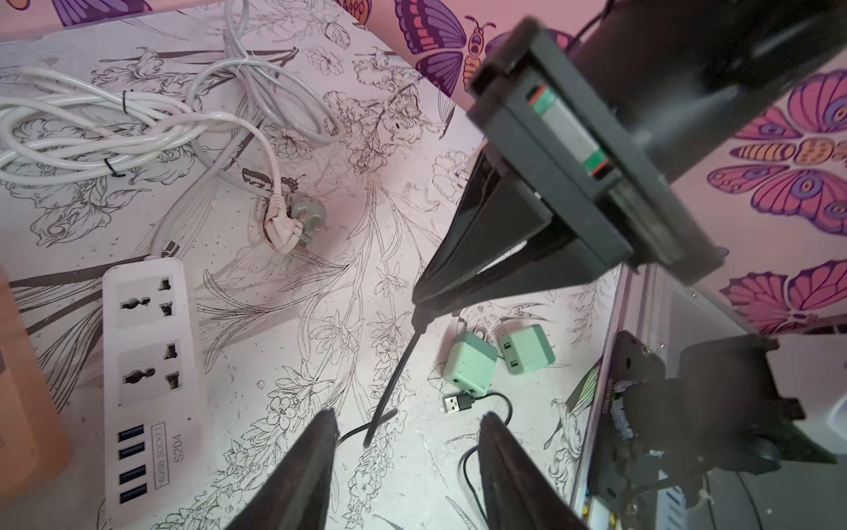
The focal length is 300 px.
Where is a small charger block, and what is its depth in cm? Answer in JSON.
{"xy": [472, 359], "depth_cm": 28.8}
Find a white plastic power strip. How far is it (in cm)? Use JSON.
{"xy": [151, 381], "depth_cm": 19.8}
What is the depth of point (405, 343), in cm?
30.0
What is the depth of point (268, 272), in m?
0.29
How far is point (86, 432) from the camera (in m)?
0.20
